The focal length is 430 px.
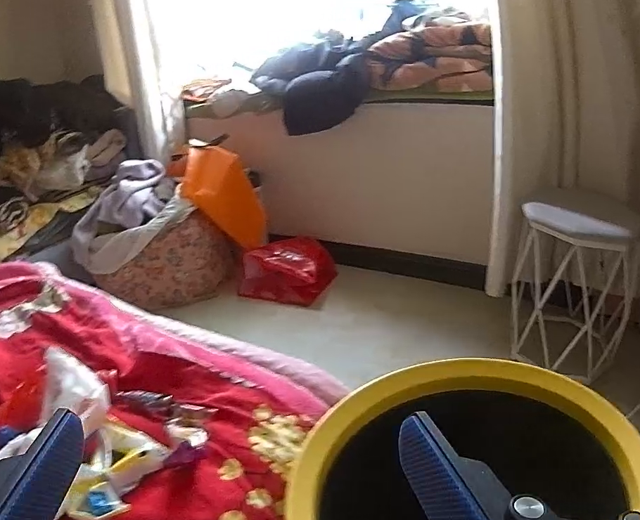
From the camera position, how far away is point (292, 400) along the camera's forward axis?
0.37m

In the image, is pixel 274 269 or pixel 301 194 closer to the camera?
pixel 274 269

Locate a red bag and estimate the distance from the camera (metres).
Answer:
(288, 269), 1.572 metres

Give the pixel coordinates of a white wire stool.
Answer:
(576, 262)

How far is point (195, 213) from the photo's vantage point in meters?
1.53

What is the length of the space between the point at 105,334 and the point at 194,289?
1175mm

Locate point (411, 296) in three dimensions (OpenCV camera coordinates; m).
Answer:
(0.332, 0.127, 1.528)

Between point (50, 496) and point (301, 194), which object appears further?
point (301, 194)

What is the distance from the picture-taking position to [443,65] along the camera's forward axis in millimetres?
1261

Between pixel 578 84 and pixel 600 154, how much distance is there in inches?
8.08

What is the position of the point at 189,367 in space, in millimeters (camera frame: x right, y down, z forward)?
(-126, 105, 397)

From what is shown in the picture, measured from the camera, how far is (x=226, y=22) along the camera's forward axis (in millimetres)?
2121

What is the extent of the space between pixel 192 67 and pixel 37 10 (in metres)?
1.34

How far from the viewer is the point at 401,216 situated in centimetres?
158.8

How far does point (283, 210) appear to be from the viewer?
183.1cm

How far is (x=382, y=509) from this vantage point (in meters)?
0.35

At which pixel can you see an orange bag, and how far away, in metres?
[228, 195], 1.590 metres

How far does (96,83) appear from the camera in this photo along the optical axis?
1864mm

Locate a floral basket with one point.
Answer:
(168, 262)

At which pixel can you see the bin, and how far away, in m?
[477, 378], 0.349 m

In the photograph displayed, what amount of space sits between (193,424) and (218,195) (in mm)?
1313

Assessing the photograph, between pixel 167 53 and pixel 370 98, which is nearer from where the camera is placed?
pixel 370 98
